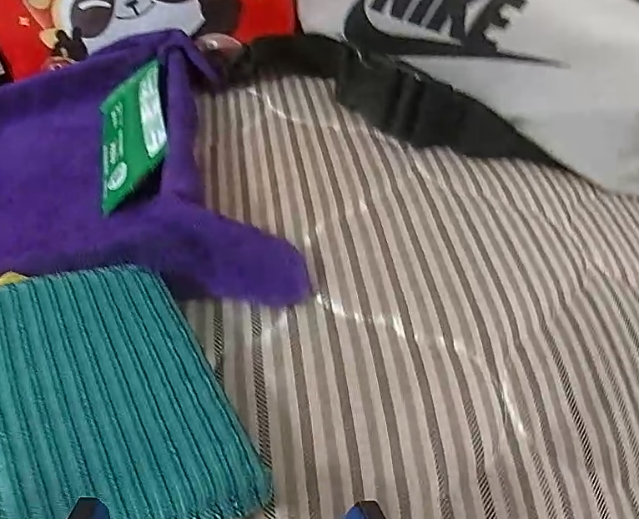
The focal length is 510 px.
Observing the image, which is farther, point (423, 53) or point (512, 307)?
point (423, 53)

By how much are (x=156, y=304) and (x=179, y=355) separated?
0.026 m

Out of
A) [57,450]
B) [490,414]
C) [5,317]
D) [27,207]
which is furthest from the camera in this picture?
[27,207]

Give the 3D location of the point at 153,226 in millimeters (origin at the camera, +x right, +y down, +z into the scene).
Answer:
(-67, -15, 204)

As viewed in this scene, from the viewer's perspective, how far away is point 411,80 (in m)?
0.277

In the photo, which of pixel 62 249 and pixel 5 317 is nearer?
pixel 5 317

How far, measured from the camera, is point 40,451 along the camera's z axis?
0.422 ft

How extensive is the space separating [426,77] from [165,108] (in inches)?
5.80

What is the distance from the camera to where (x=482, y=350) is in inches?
8.05

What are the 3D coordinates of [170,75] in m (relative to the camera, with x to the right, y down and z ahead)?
(-0.088, -0.120, 0.302)

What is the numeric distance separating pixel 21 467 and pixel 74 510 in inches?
1.99

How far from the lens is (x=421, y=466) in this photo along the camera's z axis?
0.564 ft

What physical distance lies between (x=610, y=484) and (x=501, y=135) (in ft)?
0.650

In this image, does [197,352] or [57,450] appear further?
[197,352]

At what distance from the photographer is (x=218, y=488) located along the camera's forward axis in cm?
14.2

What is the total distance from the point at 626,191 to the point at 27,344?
0.319m

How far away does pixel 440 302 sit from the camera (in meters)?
0.221

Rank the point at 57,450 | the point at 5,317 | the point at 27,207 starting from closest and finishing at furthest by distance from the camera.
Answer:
the point at 57,450 < the point at 5,317 < the point at 27,207

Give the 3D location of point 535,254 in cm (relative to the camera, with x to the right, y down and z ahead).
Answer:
(10.8, -0.7, 24.1)

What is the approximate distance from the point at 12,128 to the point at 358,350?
1.026 ft

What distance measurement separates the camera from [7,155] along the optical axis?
315mm

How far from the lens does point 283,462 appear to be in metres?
0.173

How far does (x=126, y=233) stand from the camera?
0.202m
